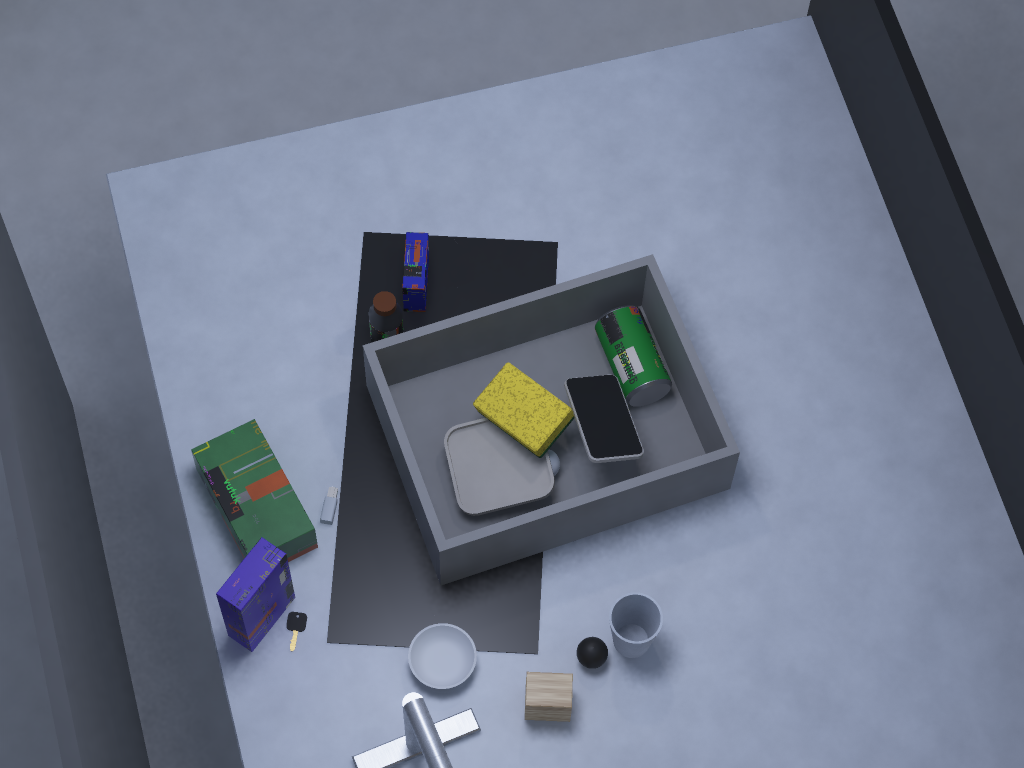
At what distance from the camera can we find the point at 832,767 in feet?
9.304

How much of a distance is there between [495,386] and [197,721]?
935 mm

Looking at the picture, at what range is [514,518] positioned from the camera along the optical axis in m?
2.838

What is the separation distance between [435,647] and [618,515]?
28.8 centimetres

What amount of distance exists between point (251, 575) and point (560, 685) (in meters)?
0.402

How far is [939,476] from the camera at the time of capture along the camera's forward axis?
300.5 cm

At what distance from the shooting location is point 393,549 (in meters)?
2.947

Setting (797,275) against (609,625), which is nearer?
(609,625)

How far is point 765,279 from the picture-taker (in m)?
3.125

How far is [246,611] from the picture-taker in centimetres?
276.7

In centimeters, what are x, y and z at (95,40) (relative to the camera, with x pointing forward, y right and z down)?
(410.4, -74.6, -61.5)

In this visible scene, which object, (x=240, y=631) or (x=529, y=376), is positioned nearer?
(x=240, y=631)

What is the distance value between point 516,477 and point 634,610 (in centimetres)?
23.4

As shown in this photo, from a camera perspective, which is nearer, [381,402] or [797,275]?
[381,402]

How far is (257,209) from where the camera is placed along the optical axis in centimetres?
315.9

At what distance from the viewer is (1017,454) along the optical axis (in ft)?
9.486

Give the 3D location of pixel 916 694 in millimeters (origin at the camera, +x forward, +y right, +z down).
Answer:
(2878, 508, 390)
